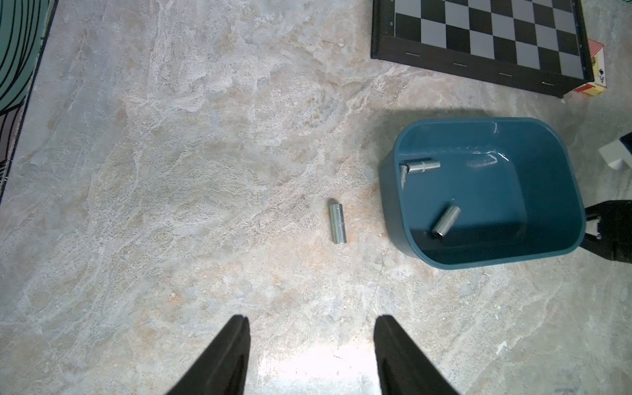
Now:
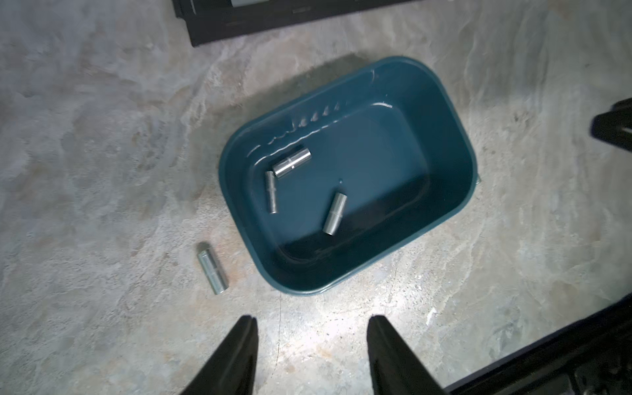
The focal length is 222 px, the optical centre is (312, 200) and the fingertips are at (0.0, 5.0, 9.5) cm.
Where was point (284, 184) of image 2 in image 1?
[409, 181]
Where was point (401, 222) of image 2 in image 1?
[492, 251]
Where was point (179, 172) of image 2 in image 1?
[333, 139]
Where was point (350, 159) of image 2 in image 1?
[464, 185]
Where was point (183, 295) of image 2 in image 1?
[305, 234]
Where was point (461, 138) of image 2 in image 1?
[575, 198]
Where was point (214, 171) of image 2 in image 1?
[359, 149]
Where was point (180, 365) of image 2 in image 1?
[283, 293]
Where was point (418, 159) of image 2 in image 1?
[519, 208]
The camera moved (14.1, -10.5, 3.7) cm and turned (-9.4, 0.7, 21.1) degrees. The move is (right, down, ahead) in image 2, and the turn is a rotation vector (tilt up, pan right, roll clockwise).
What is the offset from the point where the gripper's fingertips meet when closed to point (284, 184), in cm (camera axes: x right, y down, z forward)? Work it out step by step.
Match in image 1: (409, 181)
Lens distortion: small
Corrected for the turn = (409, 181) rotated by (9.4, -0.7, -21.1) degrees = (389, 110)
Disparity in x = 389 - 284 = 105 px
Pixels from centre = 389 - 312 = 77 px
Depth = (focal length × move right - pixels from centre × move ahead) / disparity = (222 × 14.1 - 77 × 3.7) / 105 = (3130.2 - 284.9) / 105 = 2845.3 / 105 = 27.1 cm
Right of the camera = (x - centre x) × depth / focal length = (284 - 312) × 27.1 / 222 = -3.4 cm
Down from the camera = (y - centre y) × depth / focal length = (184 - 200) × 27.1 / 222 = -2.0 cm
From the fingertips = (right, down, depth) - fingertips = (-3.4, -2.0, 27.1) - (0.0, 5.0, 9.5) = (-3.4, -7.0, 17.6) cm
Between the fingers? no
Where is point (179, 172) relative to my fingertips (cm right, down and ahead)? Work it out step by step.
Match in image 1: (333, 139)
Lens distortion: small
Corrected for the turn = (333, 139) rotated by (9.4, -0.7, -21.1) degrees = (300, 95)
Disparity in x = 300 - 179 = 121 px
Pixels from centre = 300 - 312 = -12 px
Depth = (focal length × move right - pixels from centre × move ahead) / disparity = (222 × 14.1 - (-12) × 3.7) / 121 = (3130.2 - (-44.4)) / 121 = 3174.6 / 121 = 26.2 cm
Right of the camera ≈ -15.7 cm
Down from the camera ≈ -3.1 cm
From the fingertips = (right, down, depth) - fingertips = (-15.7, -3.1, 26.2) - (0.0, 5.0, 9.5) = (-15.7, -8.1, 16.7) cm
Between the fingers? no
